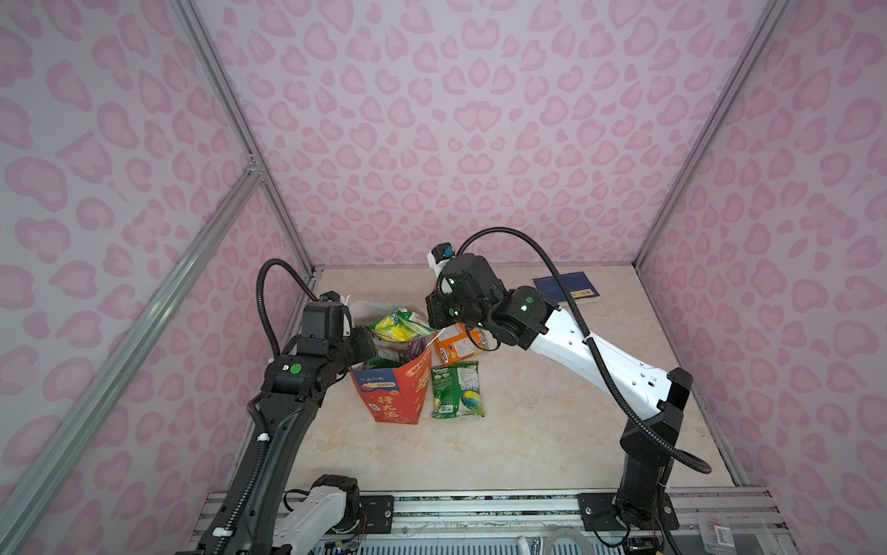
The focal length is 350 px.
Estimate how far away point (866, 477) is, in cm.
59.5
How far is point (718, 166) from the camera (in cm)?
90.4
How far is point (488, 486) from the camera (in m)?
0.787
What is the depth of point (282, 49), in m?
0.767
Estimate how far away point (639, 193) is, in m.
1.055
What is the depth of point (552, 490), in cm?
78.6
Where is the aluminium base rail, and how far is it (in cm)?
(491, 508), 76.2 cm
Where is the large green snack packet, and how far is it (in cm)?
(456, 387), 90.0 cm
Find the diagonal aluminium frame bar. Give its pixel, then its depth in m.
(131, 343), 0.567 m
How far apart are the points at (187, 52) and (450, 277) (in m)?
0.759
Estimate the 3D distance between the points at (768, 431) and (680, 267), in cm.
48.4
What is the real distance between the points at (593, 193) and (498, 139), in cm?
34.7
